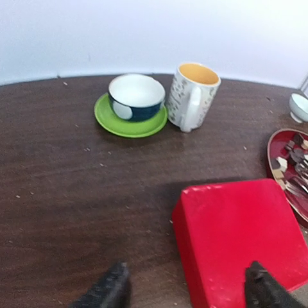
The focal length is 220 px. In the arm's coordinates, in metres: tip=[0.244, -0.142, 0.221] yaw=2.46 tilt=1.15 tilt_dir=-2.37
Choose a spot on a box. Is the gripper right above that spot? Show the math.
Box: at (244, 244)
Where the gripper would land: (146, 297)
Offset right in the image ≈ 0.117 m
Offset up in the image ≈ 0.069 m
Image right, in the arm's axes = (cos(yaw), sin(yaw)) = (cos(2.46), sin(2.46)) = (-0.777, 0.630)
Image up, in the arm's axes = (-sin(yaw), cos(yaw)) = (-0.630, -0.777)
Move = offset right · image right + offset up · image up = 0.117 · (-0.777, 0.630) + 0.069 · (-0.630, -0.777) = (-0.134, 0.020) m
Target = tip + move = (0.244, -0.142) + (-0.134, 0.020) = (0.110, -0.122) m
Distance to move = √((-0.134)² + 0.020²) = 0.135 m
Lined up (within 0.02 m)? 0.135 ≥ 0.02, so no
